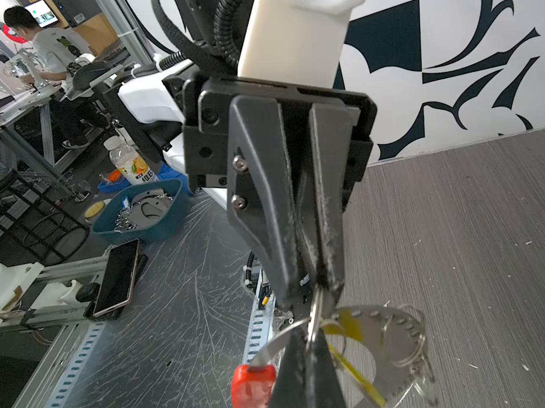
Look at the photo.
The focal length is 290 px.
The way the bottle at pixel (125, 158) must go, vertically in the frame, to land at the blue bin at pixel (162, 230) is down.
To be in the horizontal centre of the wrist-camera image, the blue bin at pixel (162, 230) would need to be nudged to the right.
